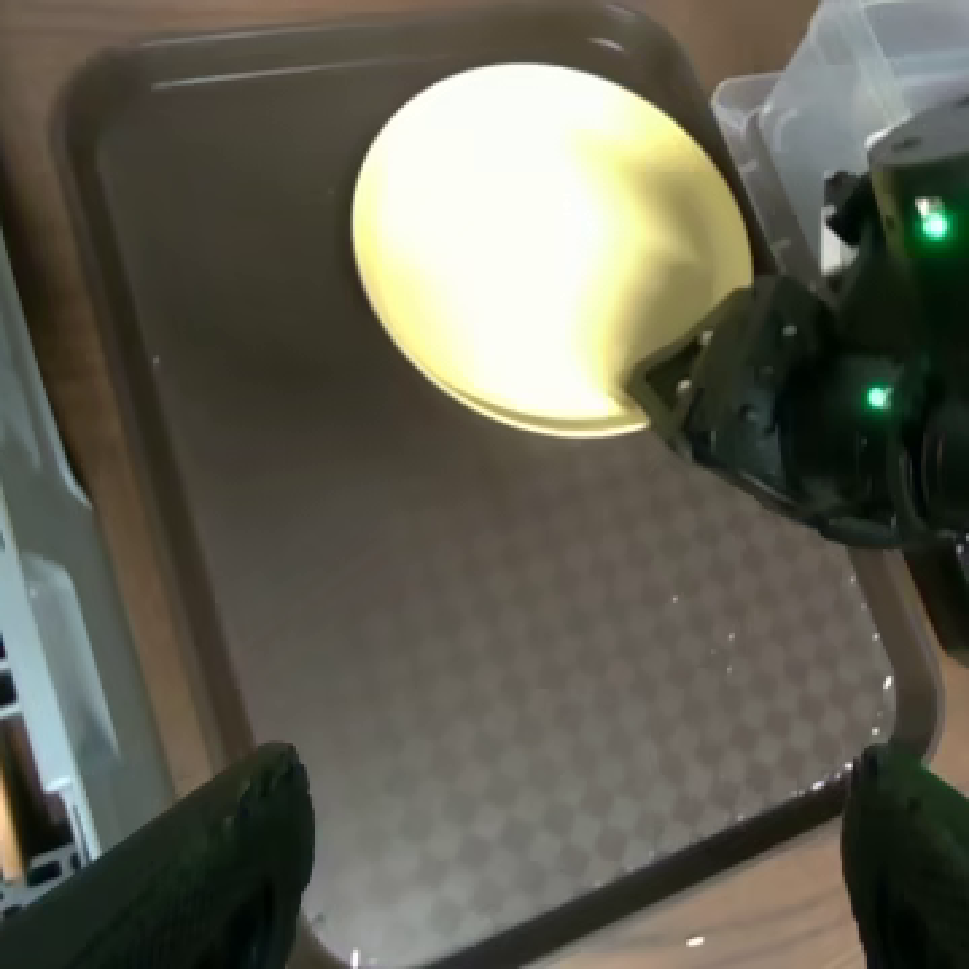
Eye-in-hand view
Input: how much left or right till im lined up with the dark brown serving tray seen at (555, 655)
(in mm)
Output: Left by 4mm
Input: How far back from the lens is the dark brown serving tray seen at (555, 655)? (in mm)
Output: About 363mm
